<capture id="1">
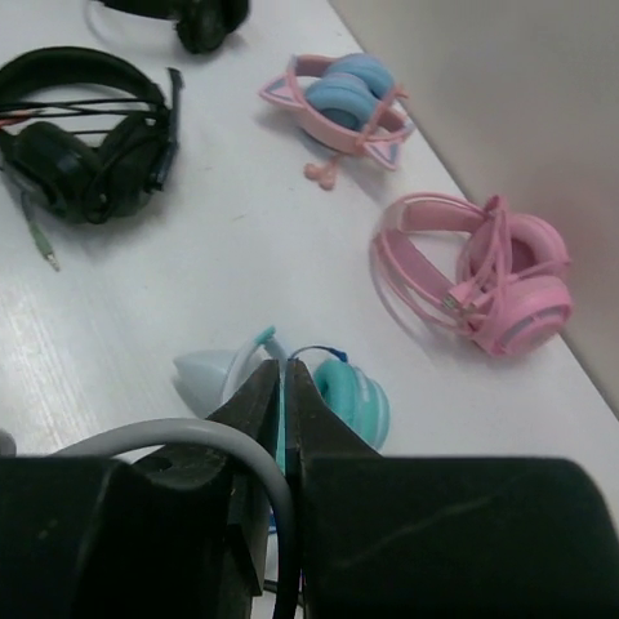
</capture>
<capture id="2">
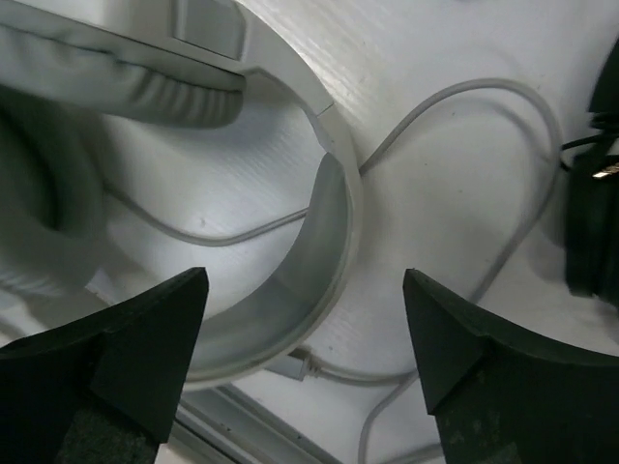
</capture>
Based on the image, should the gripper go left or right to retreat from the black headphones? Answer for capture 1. Right
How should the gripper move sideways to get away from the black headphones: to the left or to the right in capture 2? Left
